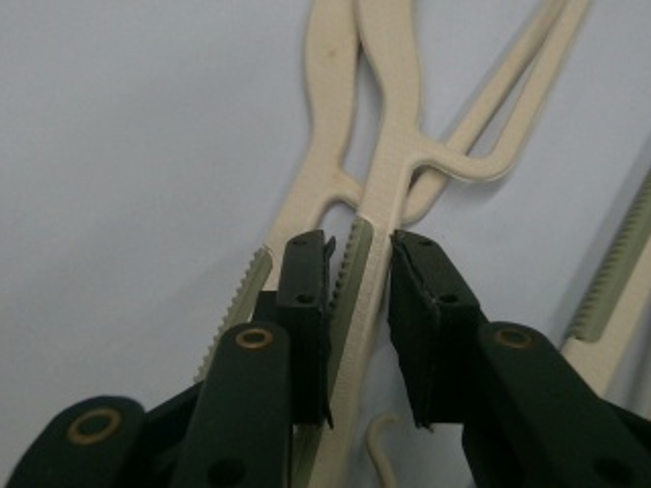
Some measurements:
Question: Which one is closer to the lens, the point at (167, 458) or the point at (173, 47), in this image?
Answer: the point at (167, 458)

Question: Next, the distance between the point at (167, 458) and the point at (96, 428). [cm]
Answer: 1 cm

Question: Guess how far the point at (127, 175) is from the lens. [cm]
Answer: 12 cm

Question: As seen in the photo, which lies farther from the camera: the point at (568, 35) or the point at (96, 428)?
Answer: the point at (568, 35)

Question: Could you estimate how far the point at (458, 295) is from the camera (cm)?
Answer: 7 cm

